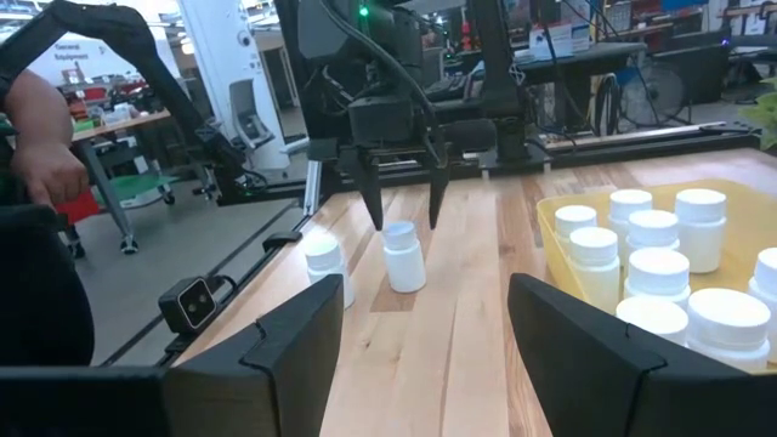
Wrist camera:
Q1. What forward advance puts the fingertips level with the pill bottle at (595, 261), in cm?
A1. 18.4 cm along the approach axis.

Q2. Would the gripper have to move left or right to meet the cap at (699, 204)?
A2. Should be right.

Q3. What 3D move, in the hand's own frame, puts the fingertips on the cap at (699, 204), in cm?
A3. Measured from the fingertips in the gripper's frame, the cap at (699, 204) lies 25.7 cm right, 5.0 cm down and 22.7 cm forward.

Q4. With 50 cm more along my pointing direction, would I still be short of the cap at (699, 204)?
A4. No.

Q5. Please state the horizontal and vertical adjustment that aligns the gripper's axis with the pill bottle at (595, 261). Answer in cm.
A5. Move the gripper 15.1 cm right and 8.4 cm down.

